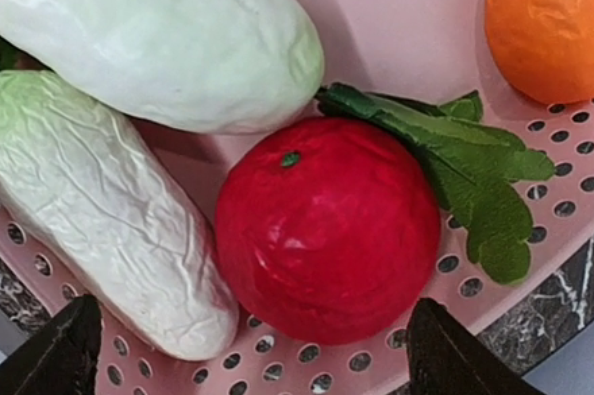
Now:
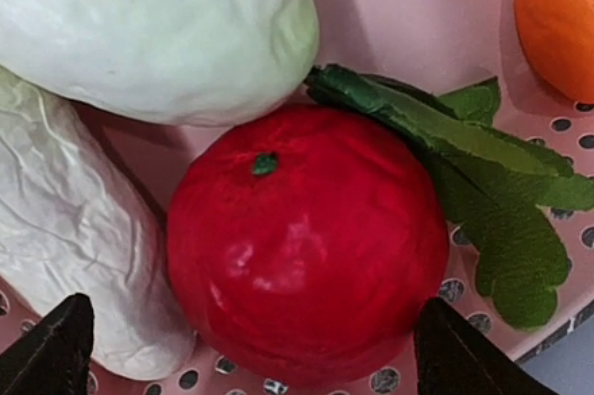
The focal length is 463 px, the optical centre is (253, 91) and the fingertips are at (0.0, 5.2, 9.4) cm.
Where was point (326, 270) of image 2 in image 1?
[342, 228]
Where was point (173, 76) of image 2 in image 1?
[222, 92]
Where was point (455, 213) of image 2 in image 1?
[446, 199]
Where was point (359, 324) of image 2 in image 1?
[371, 274]
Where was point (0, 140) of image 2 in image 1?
[86, 148]
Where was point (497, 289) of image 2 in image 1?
[483, 253]
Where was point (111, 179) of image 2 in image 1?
[169, 182]
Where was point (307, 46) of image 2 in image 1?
[315, 69]
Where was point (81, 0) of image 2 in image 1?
[155, 40]
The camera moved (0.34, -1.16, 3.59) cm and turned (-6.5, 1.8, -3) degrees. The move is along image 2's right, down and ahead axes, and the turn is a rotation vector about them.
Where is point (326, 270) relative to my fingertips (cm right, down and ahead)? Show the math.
In image 1: (342, 228)
Lens distortion: large, but it has little effect on this depth
With the camera's turn undone = (342, 228) rotated by (6.5, -1.8, 3) degrees = (319, 176)
Parallax in y = 176 − 270 = -94 px
Pixels from centre = 176 − 91 = 85 px
Depth = (focal length × move down − pixels from centre × move ahead) ÷ parallax = (463 × (-1.16) − 85 × 3.59) ÷ (-94) = (-537.08 − 305.15) ÷ (-94) = -842.23 ÷ (-94) = 9.0 cm
Right of the camera ≈ 1.5 cm
Down from the camera ≈ 3.7 cm
Offset = (right, down, depth) − fingertips = (1.5, 3.7, 9.0) − (0.0, 5.2, 9.4) = (1.5, -1.5, -0.4) cm
Between the fingers? maybe
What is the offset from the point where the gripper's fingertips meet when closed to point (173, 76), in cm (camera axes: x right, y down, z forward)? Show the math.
In image 1: (222, 92)
Lens distortion: small
With the camera's turn undone = (222, 92) rotated by (6.5, -1.8, 3) degrees = (208, 37)
Parallax in y = 37 − 76 = -39 px
Pixels from centre = 37 − 91 = -54 px
Depth = (focal length × move down − pixels from centre × move ahead) ÷ parallax = (463 × (-1.16) − (-54) × 3.59) ÷ (-39) = (-537.08 − (-193.86)) ÷ (-39) = -343.22 ÷ (-39) = 8.8 cm
Right of the camera = (x − centre x) × depth ÷ focal length = (173 − 253) × 8.8 ÷ 463 = -1.5 cm
Down from the camera = (y − centre y) × depth ÷ focal length = (76 − 91) × 8.8 ÷ 463 = -0.3 cm
Offset = (right, down, depth) − fingertips = (-1.5, -0.3, 8.8) − (0.0, 5.2, 9.4) = (-1.5, -5.5, -0.6) cm
Between the fingers? no
